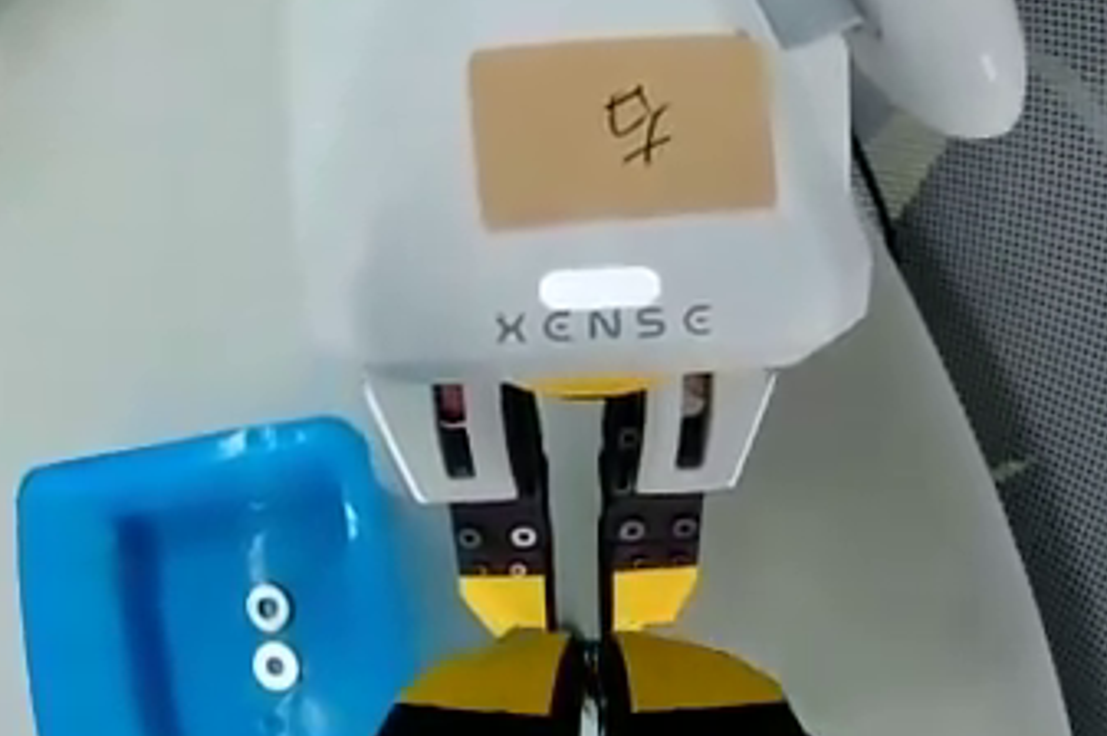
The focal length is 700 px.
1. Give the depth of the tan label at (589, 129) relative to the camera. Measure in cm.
The depth of the tan label at (589, 129) is 5.4cm.
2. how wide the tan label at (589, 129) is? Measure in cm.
The tan label at (589, 129) has a width of 1.4cm.
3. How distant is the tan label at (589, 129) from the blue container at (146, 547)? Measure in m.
The blue container at (146, 547) and the tan label at (589, 129) are 0.233m apart.
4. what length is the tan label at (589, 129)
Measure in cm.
Along its longest axis, the tan label at (589, 129) measures 2.4cm.
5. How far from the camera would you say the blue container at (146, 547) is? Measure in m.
Seen from the camera, the blue container at (146, 547) lies at a depth of 0.200m.
